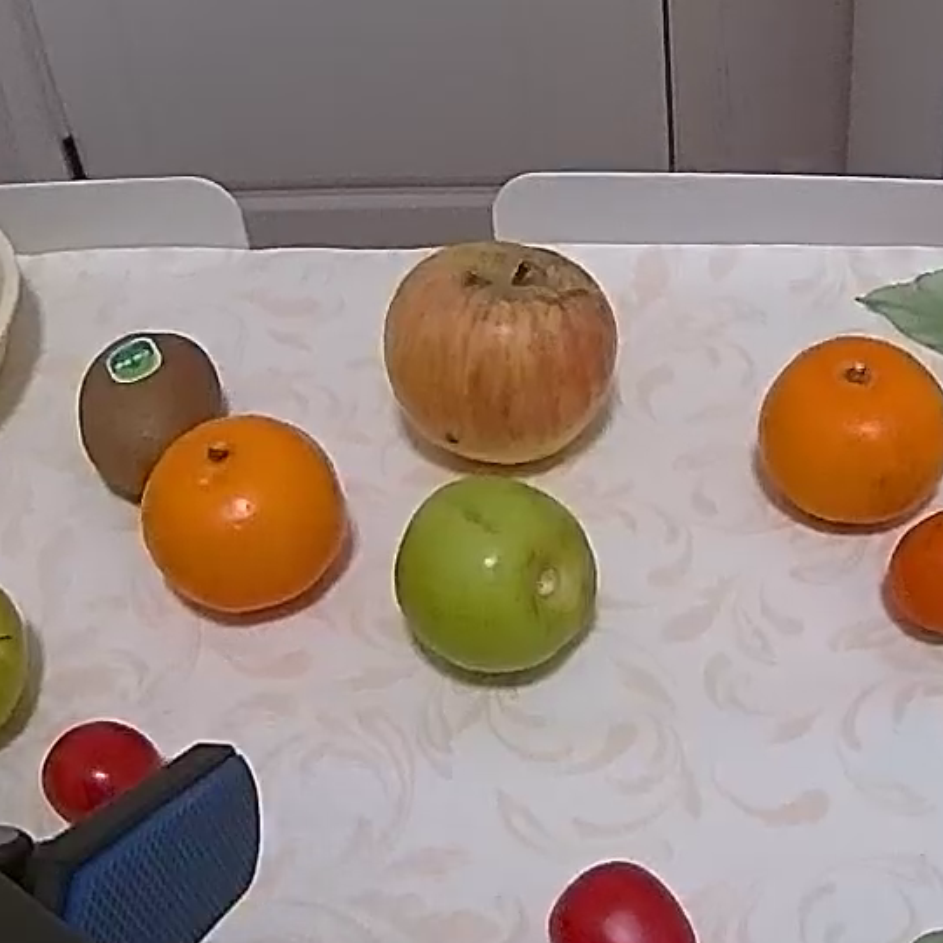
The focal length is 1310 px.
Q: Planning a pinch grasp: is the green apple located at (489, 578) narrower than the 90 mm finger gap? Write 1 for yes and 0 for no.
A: 1
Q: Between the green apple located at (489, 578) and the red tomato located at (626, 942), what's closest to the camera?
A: the red tomato
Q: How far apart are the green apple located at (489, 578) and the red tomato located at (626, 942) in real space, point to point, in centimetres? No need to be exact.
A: Roughly 10 cm in a straight line.
